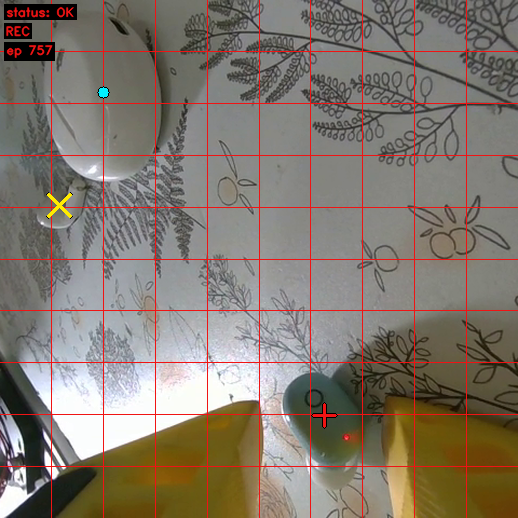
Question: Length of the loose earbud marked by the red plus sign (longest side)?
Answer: Estimated 2.7 centimeters.

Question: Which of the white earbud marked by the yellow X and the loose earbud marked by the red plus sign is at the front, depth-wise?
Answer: The loose earbud is the nearer one.

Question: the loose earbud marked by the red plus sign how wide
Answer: Around 1.5 centimeters, I'd say.

